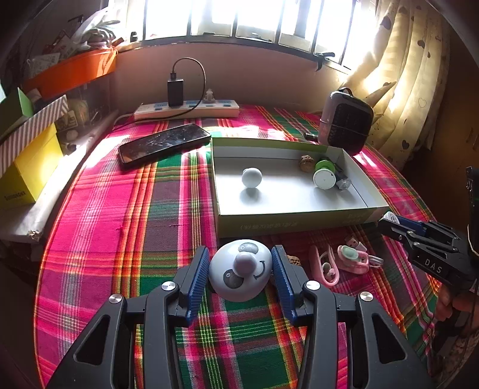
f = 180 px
In a depth map where nearer surfaces are rendered brighter, which of the white panda-faced round toy at pixel (240, 268) or the black phone at pixel (153, 147) would appear brighter?
=> the white panda-faced round toy
Which thirds line could the black phone at pixel (153, 147) reach without crossing the centre of the frame: right or left?
=> left
As a diptych made by cutting this image in two, which panel shows the black phone at pixel (153, 147), left or right?
=> left
If the camera faces along -z, as in OpenGL, which would have the larger z coordinate, the black phone at pixel (153, 147) or the white panda-faced round toy at pixel (240, 268)?
=> the white panda-faced round toy
